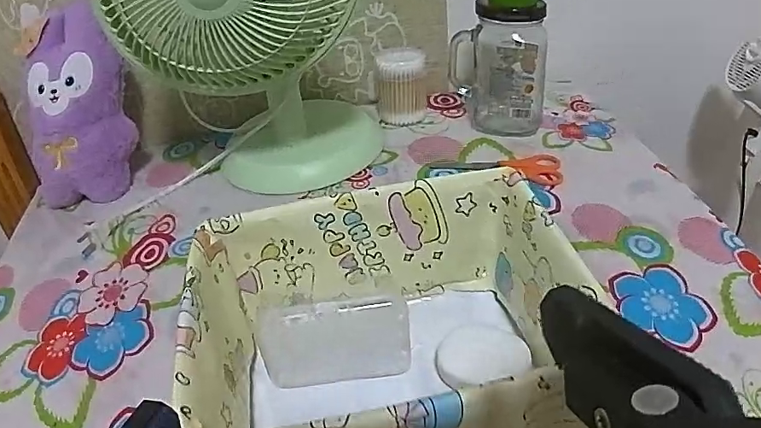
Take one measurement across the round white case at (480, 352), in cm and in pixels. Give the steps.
Actual size ≈ 5.4 cm
Edge pixels: (435, 362), (525, 343)
Apparent size = √((525 − 435)² + (362 − 343)²) = 92 px
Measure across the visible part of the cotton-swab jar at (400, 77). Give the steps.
Actual size ≈ 8.7 cm
Edge pixels: (400, 48), (400, 126)
Apparent size = 126 − 48 = 78 px
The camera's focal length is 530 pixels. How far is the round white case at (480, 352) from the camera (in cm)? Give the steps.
Distance from the camera = focal length × actual size / apparent size = 530 × 5.4 / 92 = 31.1 cm
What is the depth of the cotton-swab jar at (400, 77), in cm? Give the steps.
Distance from the camera = focal length × actual size / apparent size = 530 × 8.7 / 78 = 59.1 cm
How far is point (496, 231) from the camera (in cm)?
33.0
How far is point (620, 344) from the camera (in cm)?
8.4
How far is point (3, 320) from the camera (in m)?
0.38
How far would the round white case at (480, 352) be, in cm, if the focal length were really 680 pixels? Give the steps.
Distance from the camera = focal length × actual size / apparent size = 680 × 5.4 / 92 = 39.9 cm
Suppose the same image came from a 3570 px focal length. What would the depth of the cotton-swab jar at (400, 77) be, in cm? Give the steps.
Distance from the camera = focal length × actual size / apparent size = 3570 × 8.7 / 78 = 398.2 cm
